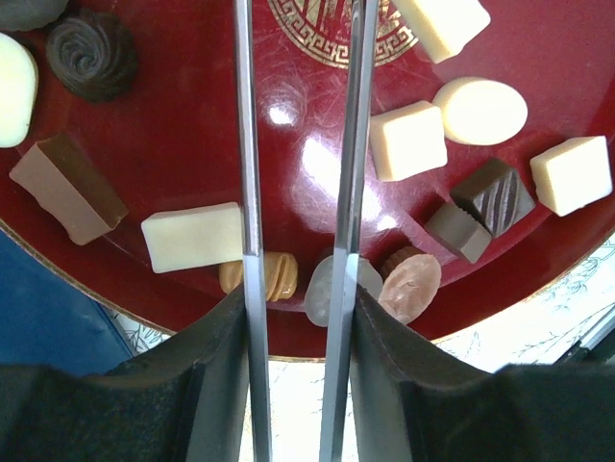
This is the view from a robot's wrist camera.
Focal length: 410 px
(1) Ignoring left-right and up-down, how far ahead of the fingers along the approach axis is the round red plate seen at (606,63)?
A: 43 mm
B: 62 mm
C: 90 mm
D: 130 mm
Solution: C
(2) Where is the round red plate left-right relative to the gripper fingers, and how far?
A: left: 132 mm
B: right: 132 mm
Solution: B
